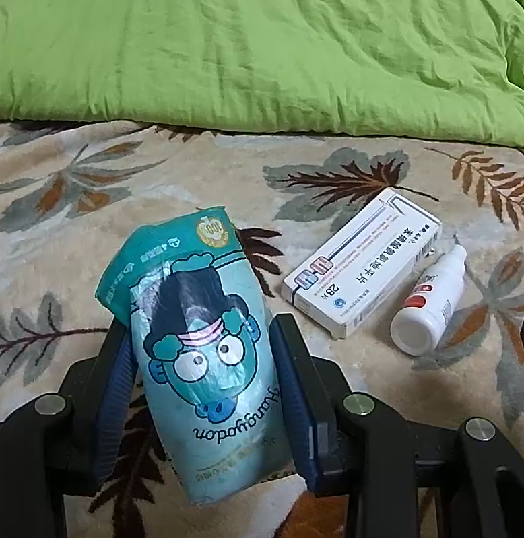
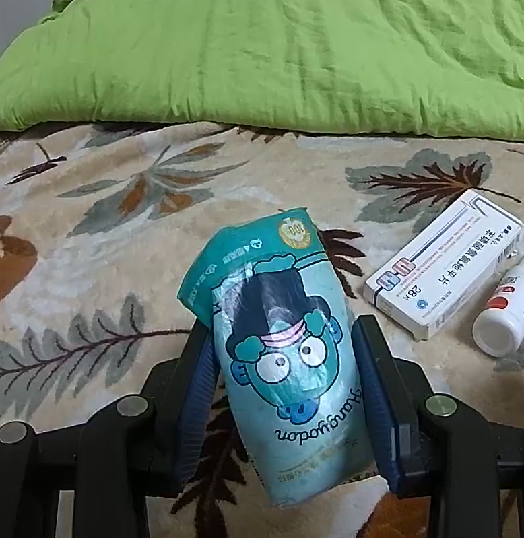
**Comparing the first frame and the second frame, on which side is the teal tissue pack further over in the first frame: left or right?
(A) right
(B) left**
(B) left

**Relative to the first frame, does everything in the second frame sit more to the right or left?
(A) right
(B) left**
(A) right

